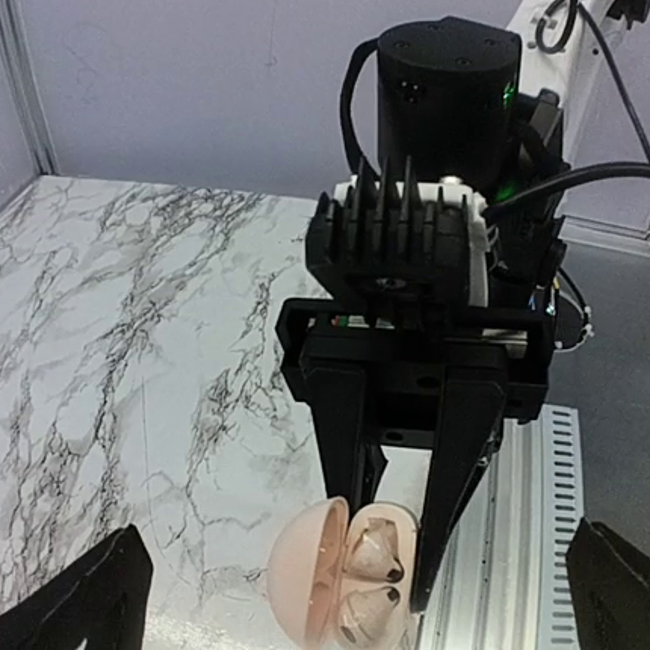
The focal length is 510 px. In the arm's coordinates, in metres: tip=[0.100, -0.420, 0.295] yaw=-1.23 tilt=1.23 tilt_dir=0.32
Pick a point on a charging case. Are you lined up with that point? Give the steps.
Charging case: pixel (336, 585)
Spot straight below the gripper: (351, 605)
Gap right in the image ~ -0.005 m
Gap up in the image ~ 0.006 m
Image right, in the arm's axes = (cos(yaw), sin(yaw)) = (cos(-1.23), sin(-1.23)) = (0.334, -0.942)
Image up, in the arm's axes = (-sin(yaw), cos(yaw)) = (0.942, 0.334)
Move = gap right * image right + gap up * image up = -0.005 * (0.334, -0.942) + 0.006 * (0.942, 0.334) = (0.004, 0.007) m
Goal = tip + move = (0.100, -0.420) + (0.004, 0.007) = (0.104, -0.413) m
Distance to move = sqrt(0.004**2 + 0.007**2) = 0.008 m
Lined up (within 0.02 m)? 0.008 < 0.02, so yes
